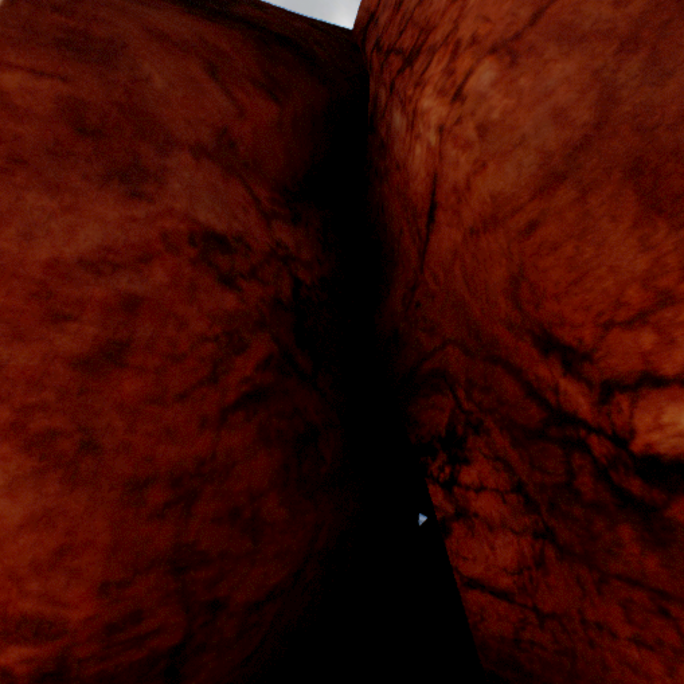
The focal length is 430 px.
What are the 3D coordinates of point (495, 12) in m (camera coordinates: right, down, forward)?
(1.24, -2.63, 3.38)

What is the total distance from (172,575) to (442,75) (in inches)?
188

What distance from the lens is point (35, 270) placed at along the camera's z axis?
310 centimetres

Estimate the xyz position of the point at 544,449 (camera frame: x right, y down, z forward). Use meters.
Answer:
(1.83, 0.97, 3.74)

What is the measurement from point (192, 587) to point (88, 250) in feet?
9.08

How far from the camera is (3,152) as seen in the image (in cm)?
320

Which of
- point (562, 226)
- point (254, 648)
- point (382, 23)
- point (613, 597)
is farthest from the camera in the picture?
point (382, 23)

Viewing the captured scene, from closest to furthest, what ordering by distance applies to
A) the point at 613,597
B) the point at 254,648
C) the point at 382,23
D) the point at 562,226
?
the point at 562,226, the point at 613,597, the point at 254,648, the point at 382,23

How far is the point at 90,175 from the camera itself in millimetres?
3268

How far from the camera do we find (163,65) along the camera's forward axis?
3.57 m

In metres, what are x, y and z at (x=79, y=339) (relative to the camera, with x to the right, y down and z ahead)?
(-1.80, -0.01, 3.12)

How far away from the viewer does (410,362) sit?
5.29 m

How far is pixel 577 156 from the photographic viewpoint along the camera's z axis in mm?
2891

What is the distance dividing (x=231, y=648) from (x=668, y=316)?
4.61 metres

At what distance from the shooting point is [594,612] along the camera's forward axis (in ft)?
11.7

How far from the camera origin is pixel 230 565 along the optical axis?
3.87 m

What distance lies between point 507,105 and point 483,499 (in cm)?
368

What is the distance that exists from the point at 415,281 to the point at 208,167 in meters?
2.57

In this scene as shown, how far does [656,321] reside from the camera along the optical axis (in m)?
2.58

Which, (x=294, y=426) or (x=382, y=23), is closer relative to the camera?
(x=294, y=426)

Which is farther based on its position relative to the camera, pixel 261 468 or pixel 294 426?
pixel 294 426

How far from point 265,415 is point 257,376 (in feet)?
1.24

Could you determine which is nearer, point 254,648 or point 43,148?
point 43,148
